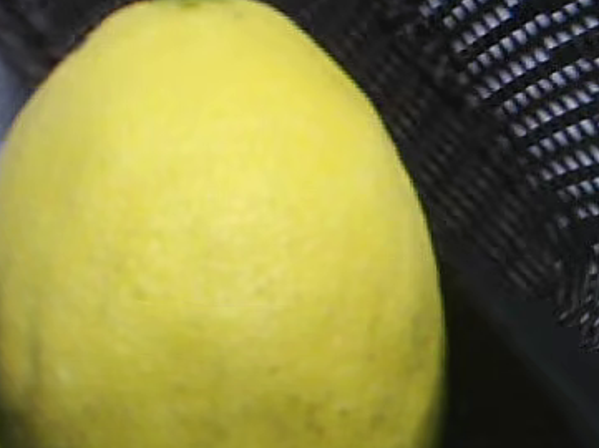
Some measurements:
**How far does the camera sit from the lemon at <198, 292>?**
around 83mm

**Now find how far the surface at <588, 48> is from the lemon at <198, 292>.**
around 253mm

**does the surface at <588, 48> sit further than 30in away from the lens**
no

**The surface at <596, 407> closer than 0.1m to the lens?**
yes

